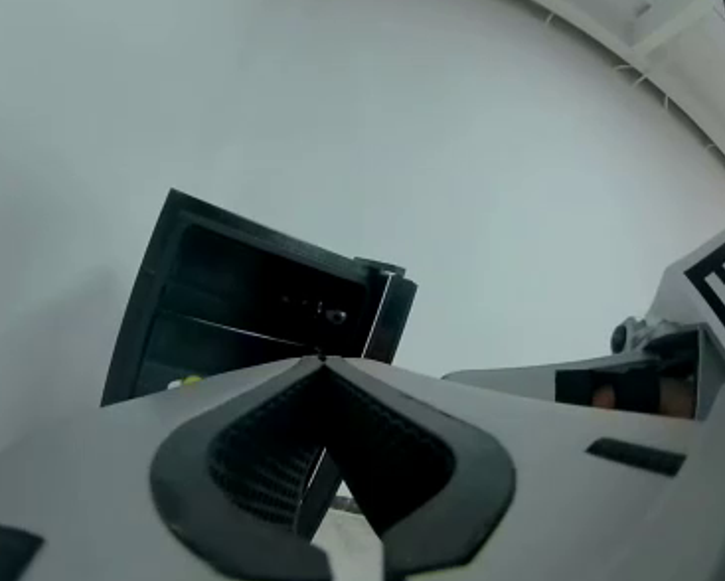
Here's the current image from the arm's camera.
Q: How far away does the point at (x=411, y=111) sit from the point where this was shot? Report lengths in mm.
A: approx. 1093 mm
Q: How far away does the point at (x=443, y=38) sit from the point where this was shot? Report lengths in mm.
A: approx. 1068 mm
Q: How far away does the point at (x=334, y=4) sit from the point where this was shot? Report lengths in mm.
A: approx. 955 mm
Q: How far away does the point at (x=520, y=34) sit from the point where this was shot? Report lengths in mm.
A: approx. 1130 mm
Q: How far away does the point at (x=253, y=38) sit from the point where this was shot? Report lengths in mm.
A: approx. 899 mm
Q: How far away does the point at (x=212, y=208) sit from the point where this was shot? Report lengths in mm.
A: approx. 347 mm
